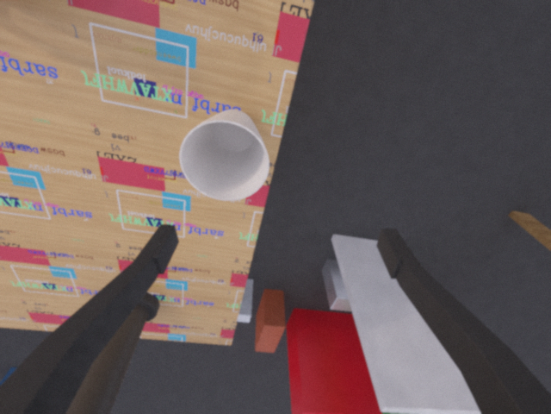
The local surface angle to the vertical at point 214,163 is 11 deg.
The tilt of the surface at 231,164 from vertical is 11 deg.
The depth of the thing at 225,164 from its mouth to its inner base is 8.4 centimetres.
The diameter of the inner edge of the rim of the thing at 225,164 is 8.3 centimetres.
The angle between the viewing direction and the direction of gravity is 36 deg.
